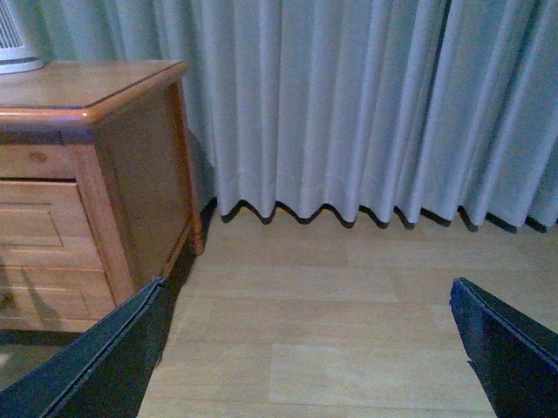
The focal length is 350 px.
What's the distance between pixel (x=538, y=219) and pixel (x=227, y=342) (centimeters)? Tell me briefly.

About 107.2 cm, straight-line.

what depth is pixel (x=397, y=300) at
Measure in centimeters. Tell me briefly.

83.6 cm from the camera.

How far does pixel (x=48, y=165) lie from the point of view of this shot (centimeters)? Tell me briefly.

43.8 cm or so.

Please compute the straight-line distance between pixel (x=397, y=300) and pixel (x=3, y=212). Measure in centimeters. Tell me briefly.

approx 78.6 cm

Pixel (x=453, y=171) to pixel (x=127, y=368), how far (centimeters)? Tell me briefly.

Just about 111.0 cm.

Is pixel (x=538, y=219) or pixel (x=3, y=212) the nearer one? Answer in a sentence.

That's pixel (x=3, y=212).

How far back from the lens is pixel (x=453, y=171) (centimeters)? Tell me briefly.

Roughly 102.7 cm from the viewpoint.

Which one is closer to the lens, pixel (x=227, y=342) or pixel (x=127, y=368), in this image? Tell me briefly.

Pixel (x=127, y=368), I think.

